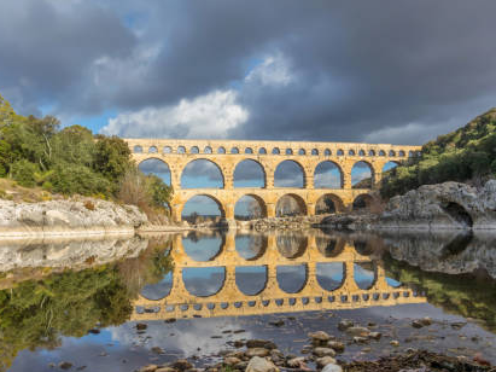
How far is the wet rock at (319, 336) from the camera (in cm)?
342.4
